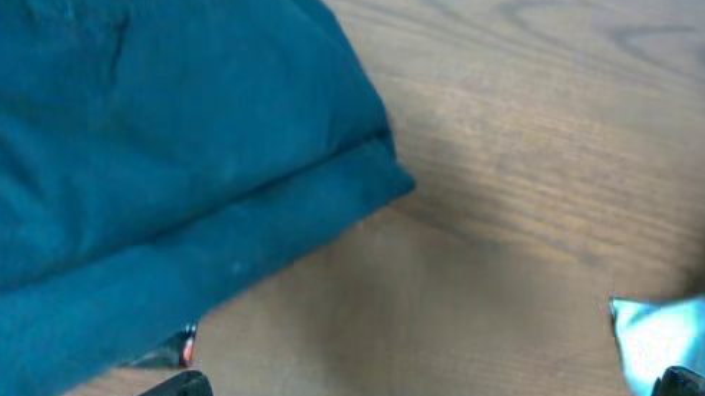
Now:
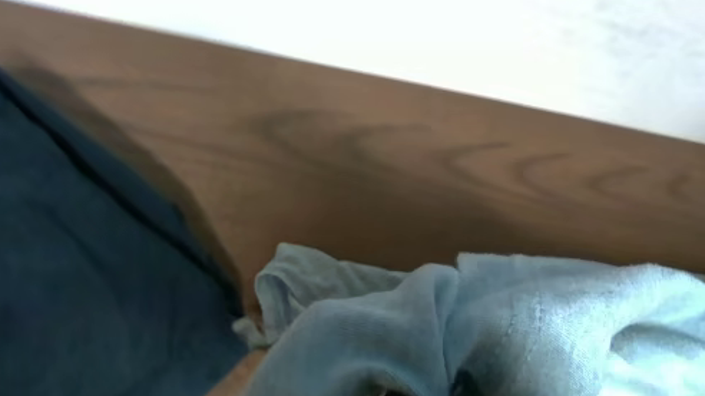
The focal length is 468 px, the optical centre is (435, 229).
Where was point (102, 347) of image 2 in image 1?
[265, 114]
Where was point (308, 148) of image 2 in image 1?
[468, 13]
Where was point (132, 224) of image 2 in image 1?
[300, 12]
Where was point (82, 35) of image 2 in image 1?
out of view
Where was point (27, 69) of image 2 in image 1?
out of view
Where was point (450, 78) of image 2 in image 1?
out of view
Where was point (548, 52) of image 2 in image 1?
out of view
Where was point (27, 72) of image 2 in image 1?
out of view
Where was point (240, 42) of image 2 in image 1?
out of view
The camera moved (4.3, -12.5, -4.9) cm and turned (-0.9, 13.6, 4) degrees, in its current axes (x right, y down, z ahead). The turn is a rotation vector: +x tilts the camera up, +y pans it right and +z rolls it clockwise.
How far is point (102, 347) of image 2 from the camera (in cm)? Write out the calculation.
In image 1: (265, 114)
Lens distortion: small
Corrected for the turn = (265, 114) rotated by (0.9, -13.6, -4) degrees = (114, 109)
Disparity in y = 109 - 347 = -238 px
Pixels from centre = 109 - 229 = -120 px
Depth = (focal length * move down - pixels from centre * move ahead) / disparity = (468 * (-12.5) - (-120) * (-4.9)) / (-238) = (-5850 - 588) / (-238) = -6438 / (-238) = 27.1 cm
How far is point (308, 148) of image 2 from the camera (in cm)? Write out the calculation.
In image 1: (468, 13)
Lens distortion: small
Corrected for the turn = (468, 13) rotated by (0.9, -13.6, -4) degrees = (340, 3)
Disparity in y = 3 - 148 = -145 px
Pixels from centre = 3 - 229 = -226 px
Depth = (focal length * move down - pixels from centre * move ahead) / disparity = (468 * (-12.5) - (-226) * (-4.9)) / (-145) = (-5850 - 1107.4) / (-145) = -6957.4 / (-145) = 48.0 cm
